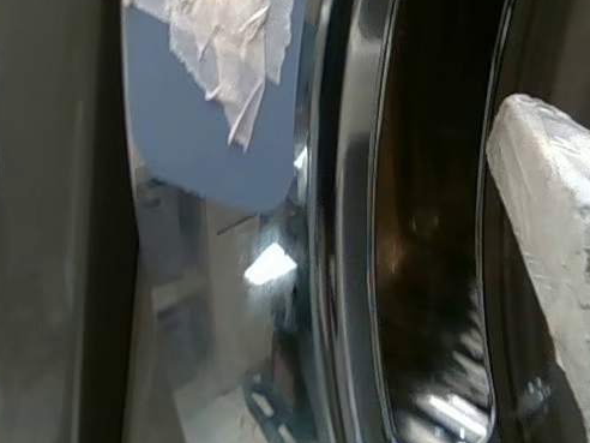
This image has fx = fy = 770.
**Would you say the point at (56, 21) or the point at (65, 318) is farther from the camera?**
The point at (65, 318) is more distant.

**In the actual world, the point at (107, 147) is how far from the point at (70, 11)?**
About 0.058 meters, straight-line.

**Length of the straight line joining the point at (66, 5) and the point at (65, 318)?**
About 0.150 meters, straight-line.

